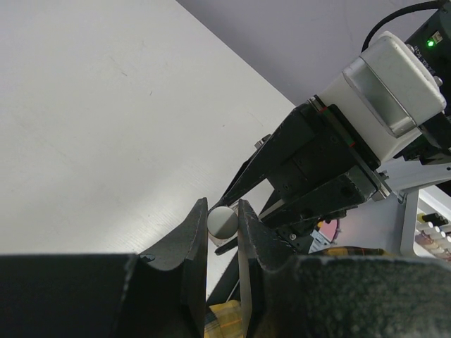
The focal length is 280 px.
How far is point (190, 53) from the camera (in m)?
0.68
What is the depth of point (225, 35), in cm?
78.8
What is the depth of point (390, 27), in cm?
57.7
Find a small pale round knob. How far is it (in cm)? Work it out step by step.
Pixel: (223, 218)
Endpoints: (222, 206), (222, 239)
Apparent span = 239 - 206 = 33 px
Real span: about 1.5 cm
Depth = focal length * real span / apparent span = 280 * 1.5 / 33 = 12.7 cm
